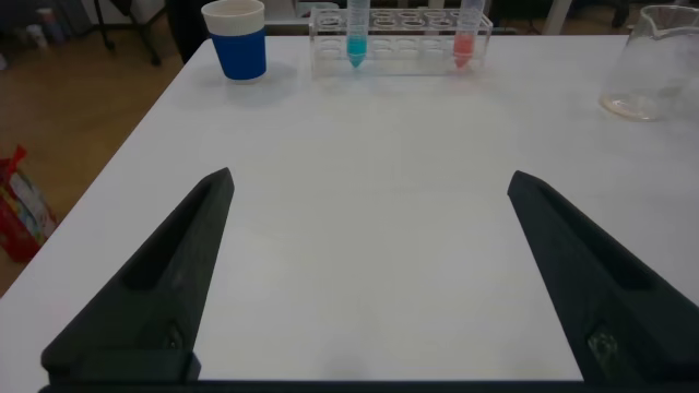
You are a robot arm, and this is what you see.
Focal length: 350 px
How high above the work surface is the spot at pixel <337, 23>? 6.0 centimeters
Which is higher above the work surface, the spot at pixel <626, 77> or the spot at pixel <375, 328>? the spot at pixel <626, 77>
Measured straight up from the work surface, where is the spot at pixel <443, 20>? 6.3 centimeters
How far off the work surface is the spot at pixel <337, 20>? 6.2 centimeters
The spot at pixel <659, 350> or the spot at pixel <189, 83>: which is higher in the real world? the spot at pixel <659, 350>
